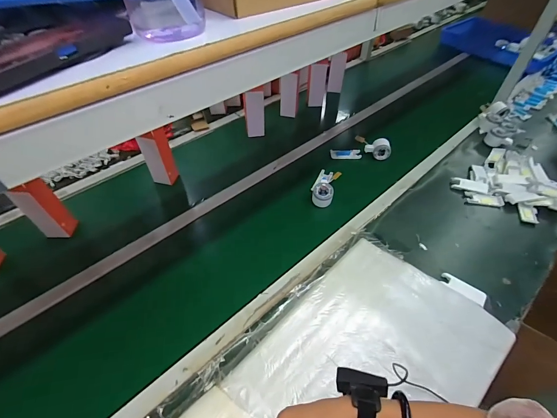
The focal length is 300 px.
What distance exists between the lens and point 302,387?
0.56 meters

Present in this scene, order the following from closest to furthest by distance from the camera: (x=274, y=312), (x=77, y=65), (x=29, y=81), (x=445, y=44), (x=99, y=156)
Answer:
1. (x=29, y=81)
2. (x=77, y=65)
3. (x=274, y=312)
4. (x=99, y=156)
5. (x=445, y=44)

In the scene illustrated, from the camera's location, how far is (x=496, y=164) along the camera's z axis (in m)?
0.97

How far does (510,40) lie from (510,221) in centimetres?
128.1

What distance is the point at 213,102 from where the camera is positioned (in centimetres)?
31.7

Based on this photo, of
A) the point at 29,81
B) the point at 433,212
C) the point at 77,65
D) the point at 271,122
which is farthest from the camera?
the point at 271,122

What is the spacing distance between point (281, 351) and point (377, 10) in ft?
2.00

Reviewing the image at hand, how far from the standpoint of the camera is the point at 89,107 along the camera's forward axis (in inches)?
9.47

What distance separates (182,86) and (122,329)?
0.65 metres

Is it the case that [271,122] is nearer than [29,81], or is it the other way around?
[29,81]

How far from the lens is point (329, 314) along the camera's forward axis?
0.64 meters

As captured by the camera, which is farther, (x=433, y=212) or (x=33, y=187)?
(x=433, y=212)

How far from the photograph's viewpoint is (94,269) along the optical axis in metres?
0.72

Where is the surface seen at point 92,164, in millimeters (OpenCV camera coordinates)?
(-609, -146, 978)

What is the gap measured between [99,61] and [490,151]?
1158mm

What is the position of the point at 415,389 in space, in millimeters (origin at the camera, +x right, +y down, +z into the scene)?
(267, 351, 559)

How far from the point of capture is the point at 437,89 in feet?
5.64

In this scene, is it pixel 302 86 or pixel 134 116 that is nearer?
pixel 134 116

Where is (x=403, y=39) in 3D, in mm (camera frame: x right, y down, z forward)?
(728, -982, 1740)

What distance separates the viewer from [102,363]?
65.8 centimetres

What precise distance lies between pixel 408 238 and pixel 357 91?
963 mm

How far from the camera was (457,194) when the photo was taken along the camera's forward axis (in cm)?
90.0

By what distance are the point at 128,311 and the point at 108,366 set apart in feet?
0.40
